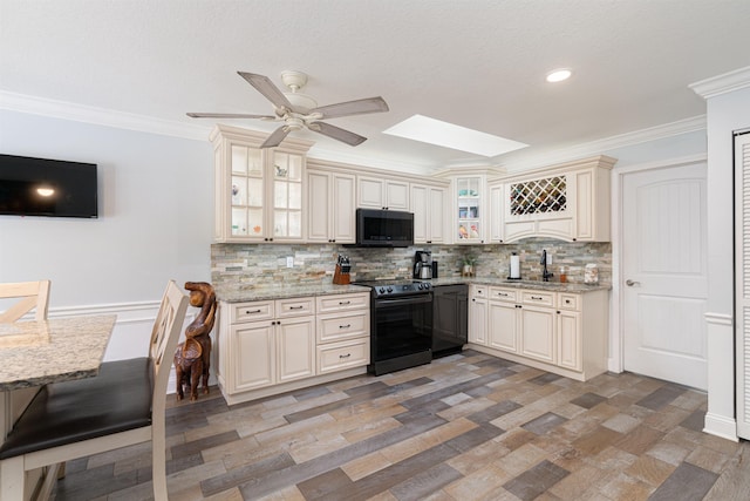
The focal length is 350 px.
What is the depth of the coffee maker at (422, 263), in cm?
467.2
